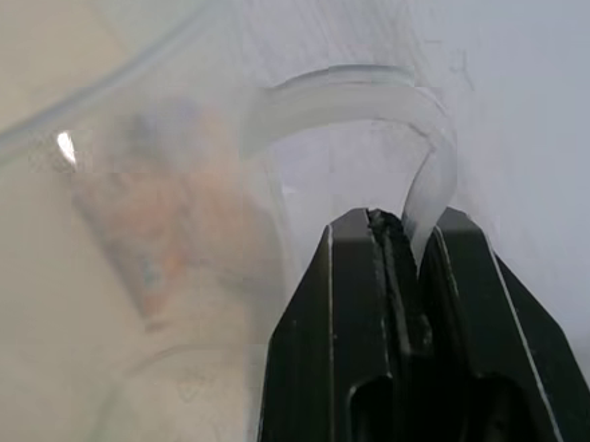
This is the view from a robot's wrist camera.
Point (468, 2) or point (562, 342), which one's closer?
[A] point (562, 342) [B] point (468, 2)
A
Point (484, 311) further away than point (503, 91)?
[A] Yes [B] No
B
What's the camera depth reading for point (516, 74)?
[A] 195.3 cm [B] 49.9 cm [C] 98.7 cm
B
